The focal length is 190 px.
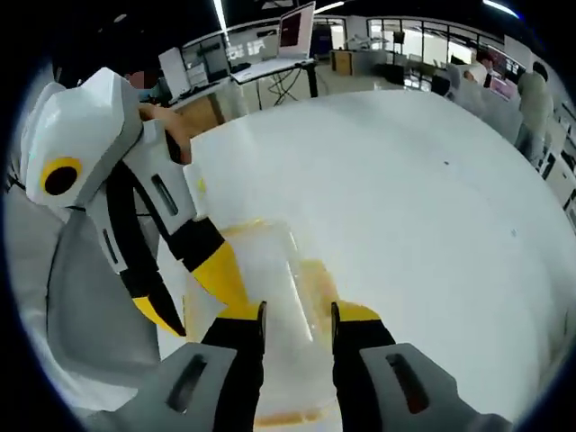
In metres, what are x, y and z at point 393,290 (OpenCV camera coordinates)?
(0.111, 0.080, 0.186)

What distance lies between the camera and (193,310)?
0.670 ft

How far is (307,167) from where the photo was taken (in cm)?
33.6

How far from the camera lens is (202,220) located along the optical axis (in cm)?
9.2

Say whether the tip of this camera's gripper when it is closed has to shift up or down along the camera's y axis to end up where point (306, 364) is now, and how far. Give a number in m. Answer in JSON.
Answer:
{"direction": "down", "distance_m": 0.092}

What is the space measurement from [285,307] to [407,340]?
0.467 ft

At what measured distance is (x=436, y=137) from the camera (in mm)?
364

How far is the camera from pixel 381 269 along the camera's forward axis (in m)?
0.20

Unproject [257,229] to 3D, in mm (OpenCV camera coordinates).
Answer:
(-54, 14, 267)

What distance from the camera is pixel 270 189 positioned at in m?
0.31

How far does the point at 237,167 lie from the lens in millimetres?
373

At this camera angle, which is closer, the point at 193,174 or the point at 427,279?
the point at 427,279

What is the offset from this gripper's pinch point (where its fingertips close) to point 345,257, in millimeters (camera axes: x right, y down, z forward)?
(48, -9, 94)

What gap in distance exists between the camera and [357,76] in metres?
3.56

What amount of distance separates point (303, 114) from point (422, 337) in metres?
0.58

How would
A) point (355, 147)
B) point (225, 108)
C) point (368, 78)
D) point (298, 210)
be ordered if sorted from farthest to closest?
1. point (368, 78)
2. point (225, 108)
3. point (355, 147)
4. point (298, 210)

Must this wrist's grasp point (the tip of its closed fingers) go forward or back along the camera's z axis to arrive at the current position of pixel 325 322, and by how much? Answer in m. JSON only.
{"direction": "forward", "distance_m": 0.051}

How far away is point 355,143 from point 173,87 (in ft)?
14.60

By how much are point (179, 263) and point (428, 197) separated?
1.348 feet

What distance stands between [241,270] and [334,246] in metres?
0.12

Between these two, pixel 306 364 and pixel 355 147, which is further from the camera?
pixel 355 147

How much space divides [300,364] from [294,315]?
5.6 centimetres

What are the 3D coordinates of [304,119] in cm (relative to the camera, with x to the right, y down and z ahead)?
(2.5, -27.9, 47.7)

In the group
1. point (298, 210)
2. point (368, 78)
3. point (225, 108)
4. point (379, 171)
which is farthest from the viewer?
point (368, 78)

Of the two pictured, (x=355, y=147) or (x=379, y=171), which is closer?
(x=379, y=171)

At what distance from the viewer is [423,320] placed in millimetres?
155

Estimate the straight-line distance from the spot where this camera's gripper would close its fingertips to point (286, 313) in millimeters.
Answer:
82
